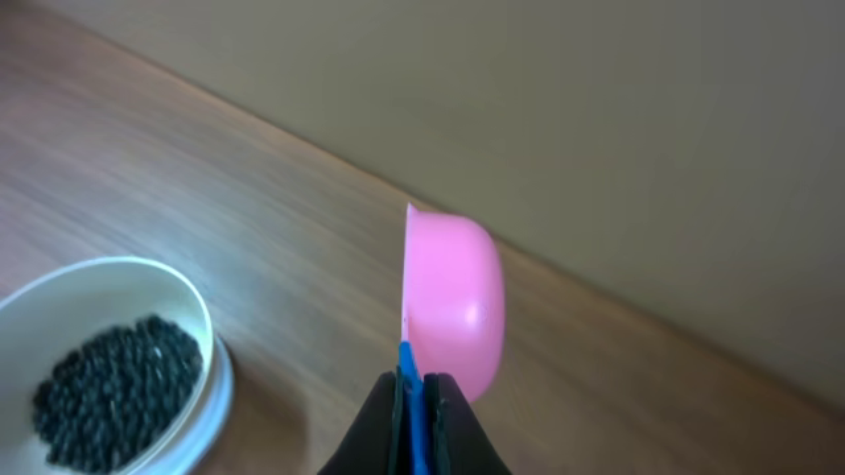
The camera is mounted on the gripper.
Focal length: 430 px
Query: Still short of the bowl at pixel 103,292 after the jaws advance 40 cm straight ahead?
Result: no
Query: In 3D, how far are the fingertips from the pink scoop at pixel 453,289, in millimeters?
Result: 41 mm
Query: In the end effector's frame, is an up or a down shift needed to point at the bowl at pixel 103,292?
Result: down
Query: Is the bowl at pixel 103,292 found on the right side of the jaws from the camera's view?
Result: no
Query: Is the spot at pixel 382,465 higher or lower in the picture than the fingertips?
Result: lower
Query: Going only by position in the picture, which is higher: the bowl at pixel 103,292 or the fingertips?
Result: the bowl at pixel 103,292
